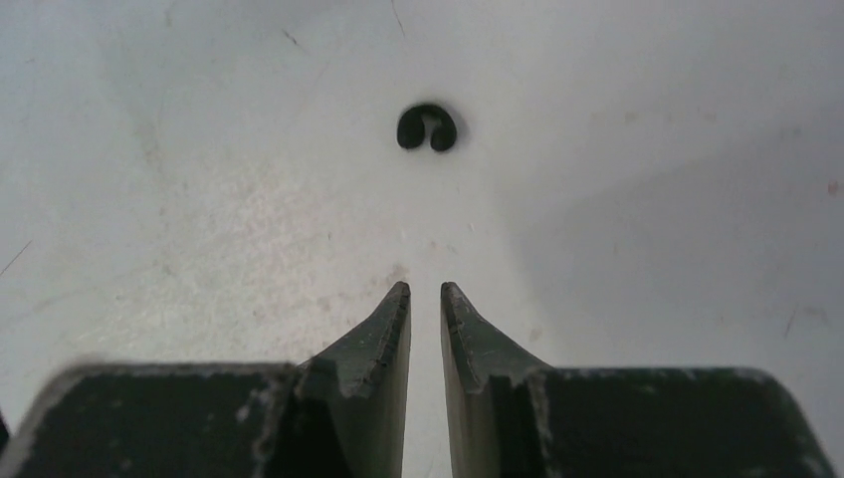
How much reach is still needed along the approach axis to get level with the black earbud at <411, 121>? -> 7.9 cm
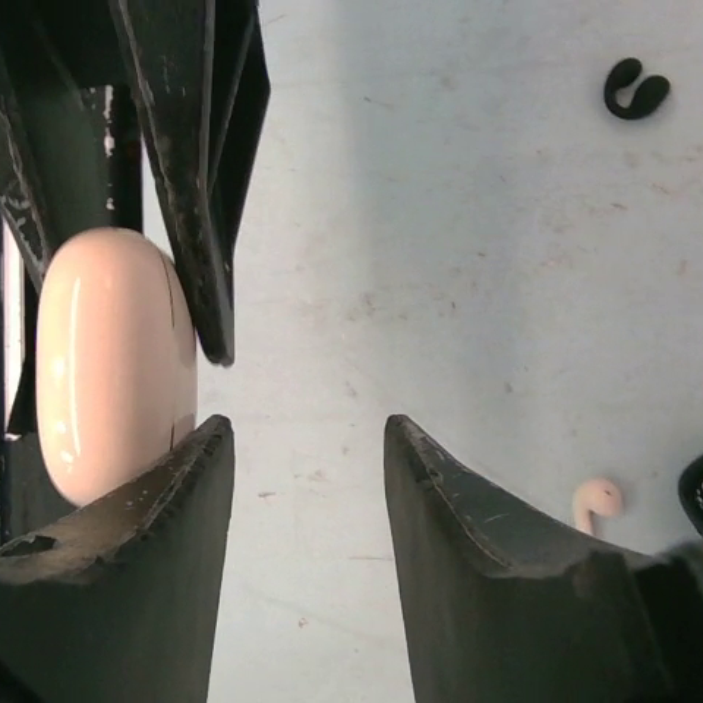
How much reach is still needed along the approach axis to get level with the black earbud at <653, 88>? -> 17.5 cm
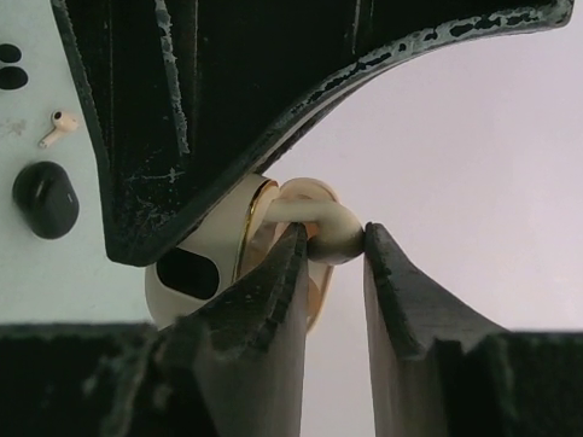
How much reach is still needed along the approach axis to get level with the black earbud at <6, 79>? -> 15.3 cm
